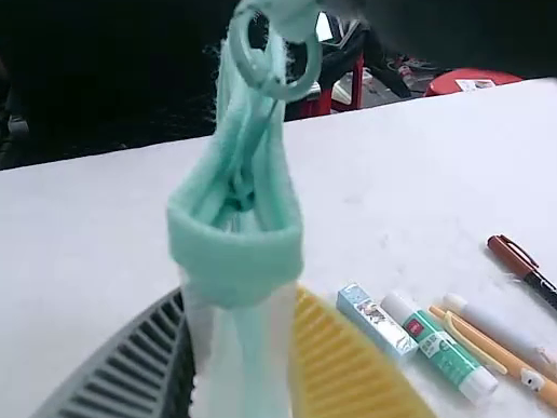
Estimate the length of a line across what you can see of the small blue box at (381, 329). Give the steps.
Physical span ≈ 5.3 cm
Endpoints: (341, 289), (407, 355)
Span in pixels = √((407 − 341)² + (355 − 289)²) = 93 px
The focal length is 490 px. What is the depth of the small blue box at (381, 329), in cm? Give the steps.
Distance from the camera = focal length × physical span ÷ span in pixels = 490 × 5.3 ÷ 93 = 27.9 cm
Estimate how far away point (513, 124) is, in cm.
48.1
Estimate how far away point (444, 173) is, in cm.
41.9
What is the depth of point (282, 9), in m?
0.113
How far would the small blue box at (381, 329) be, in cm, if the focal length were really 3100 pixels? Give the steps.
Distance from the camera = focal length × physical span ÷ span in pixels = 3100 × 5.3 ÷ 93 = 176.7 cm
